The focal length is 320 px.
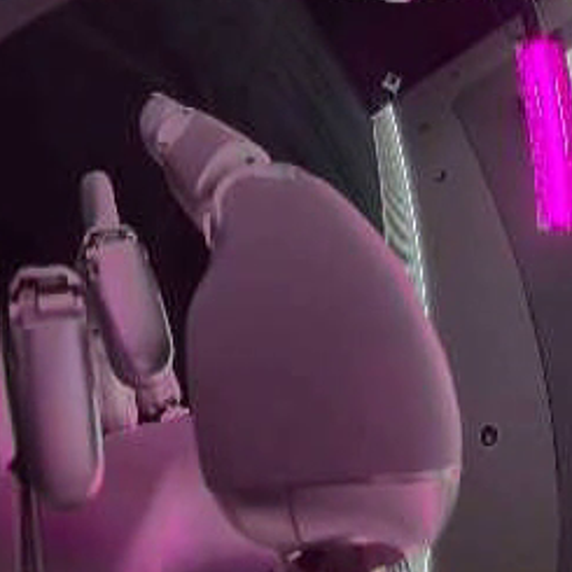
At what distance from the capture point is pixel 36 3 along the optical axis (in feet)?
0.585

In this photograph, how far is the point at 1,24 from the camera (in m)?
0.150

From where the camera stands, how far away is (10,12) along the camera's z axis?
153 mm

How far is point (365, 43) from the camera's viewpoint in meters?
2.600
